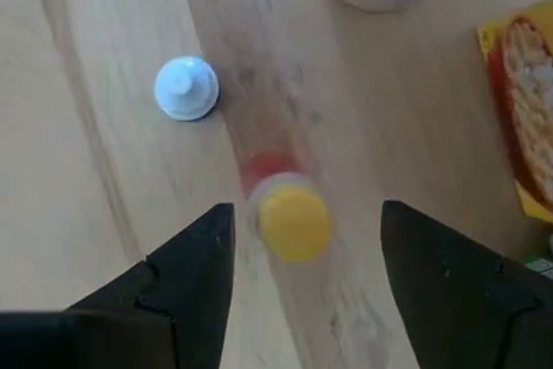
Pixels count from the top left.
Would a coin placed midway between the white-capped bottle at (186,89) and the tiny yellow-capped bottle at (293,219) be on the left of the tiny yellow-capped bottle at (293,219) in the photo?
[A] no [B] yes
B
Pulling the white-capped bottle at (186,89) to centre it in the picture: is the leading edge its left or right side?
[A] left [B] right
B
Discarding the one that sits lower in the picture, which of the tiny yellow-capped bottle at (293,219) or the white-capped bottle at (186,89) is kept?
[A] the white-capped bottle [B] the tiny yellow-capped bottle
A
